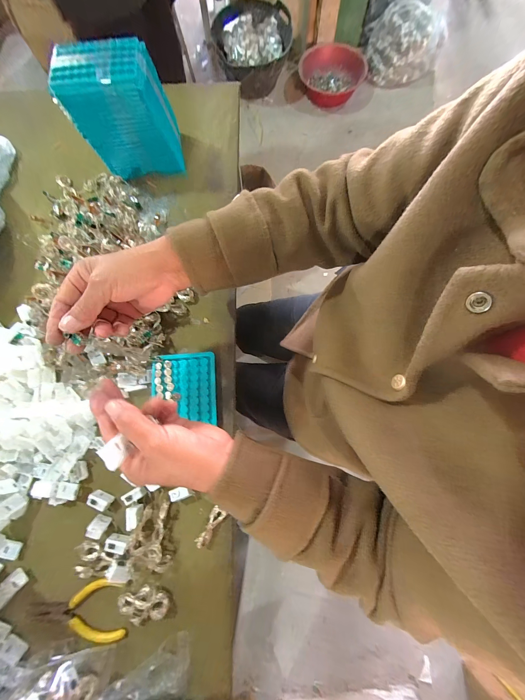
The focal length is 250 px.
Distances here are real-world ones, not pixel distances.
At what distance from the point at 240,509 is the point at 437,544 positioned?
0.144 metres

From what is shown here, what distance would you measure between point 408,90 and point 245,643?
2.661m

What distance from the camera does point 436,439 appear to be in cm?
20.0

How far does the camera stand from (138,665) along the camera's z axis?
0.965ft

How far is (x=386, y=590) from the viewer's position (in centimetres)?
22.0

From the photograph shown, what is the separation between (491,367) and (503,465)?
81 millimetres

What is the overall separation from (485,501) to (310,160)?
1675 millimetres

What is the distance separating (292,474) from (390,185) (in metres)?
0.274

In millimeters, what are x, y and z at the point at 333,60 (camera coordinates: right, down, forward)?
(370, -1517, 1320)

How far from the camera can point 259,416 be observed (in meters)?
0.567

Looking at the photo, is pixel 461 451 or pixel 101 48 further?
pixel 101 48

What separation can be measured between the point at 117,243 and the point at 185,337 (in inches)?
7.07

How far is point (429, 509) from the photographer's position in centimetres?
16.5

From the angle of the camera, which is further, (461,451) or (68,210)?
(68,210)

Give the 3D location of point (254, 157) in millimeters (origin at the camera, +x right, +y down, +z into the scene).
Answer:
(-41, -996, 1304)

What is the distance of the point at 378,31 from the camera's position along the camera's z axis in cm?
129.0

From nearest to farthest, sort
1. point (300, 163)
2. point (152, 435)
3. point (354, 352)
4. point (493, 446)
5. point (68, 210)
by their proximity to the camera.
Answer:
point (493, 446)
point (152, 435)
point (354, 352)
point (68, 210)
point (300, 163)

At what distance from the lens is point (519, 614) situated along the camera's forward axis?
123 mm

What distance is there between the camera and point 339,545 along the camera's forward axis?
0.229 metres

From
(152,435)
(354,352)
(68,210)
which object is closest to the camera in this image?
(152,435)

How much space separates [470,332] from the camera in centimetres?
14.4

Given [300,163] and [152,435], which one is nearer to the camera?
[152,435]

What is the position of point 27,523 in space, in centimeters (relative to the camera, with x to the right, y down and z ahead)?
(-32.1, 23.6, 34.4)
